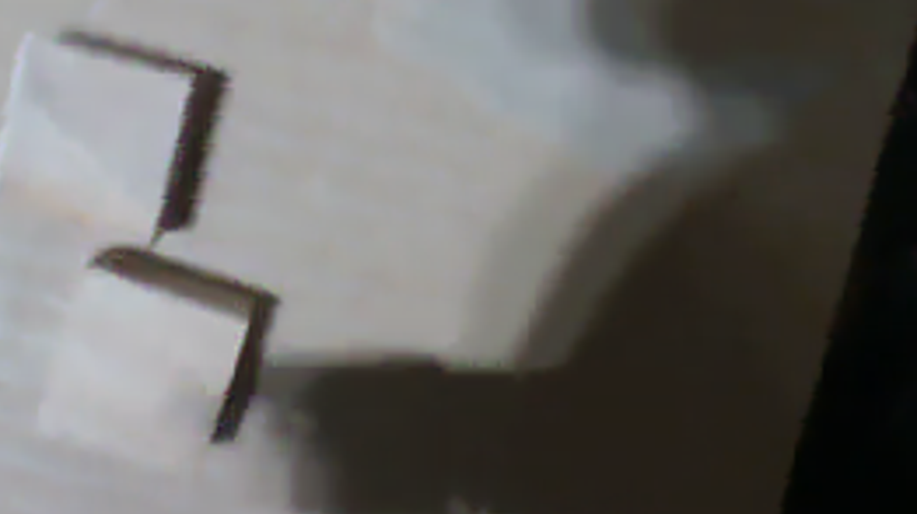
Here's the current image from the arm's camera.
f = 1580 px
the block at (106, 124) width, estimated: 3.6 centimetres.
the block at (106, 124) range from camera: 28.8 centimetres.
